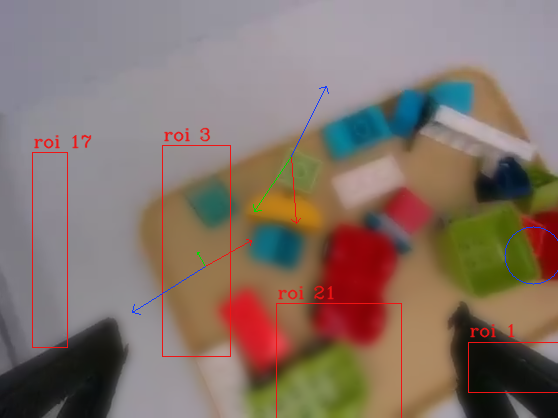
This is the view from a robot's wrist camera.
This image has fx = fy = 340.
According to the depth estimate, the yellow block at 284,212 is 29 centimeters from the camera.
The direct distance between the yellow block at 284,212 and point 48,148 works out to 23 centimeters.
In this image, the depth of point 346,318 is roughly 28 centimeters.
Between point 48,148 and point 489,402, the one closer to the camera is point 489,402.
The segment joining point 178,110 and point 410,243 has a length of 26 centimeters.
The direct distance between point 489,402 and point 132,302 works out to 29 centimeters.
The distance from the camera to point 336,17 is 36 centimeters.
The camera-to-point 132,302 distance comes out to 30 centimeters.
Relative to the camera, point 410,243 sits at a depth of 32 centimeters.
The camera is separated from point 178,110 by 33 centimeters.
